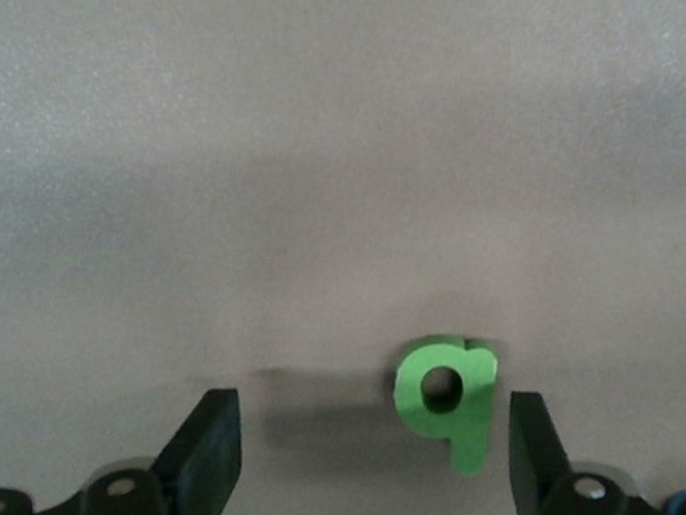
1. is the gripper right of the small green letter at (444, 407)
Return a boolean.
False
2. Estimate the camera's range to the small green letter at (444, 407).
16.2 cm.
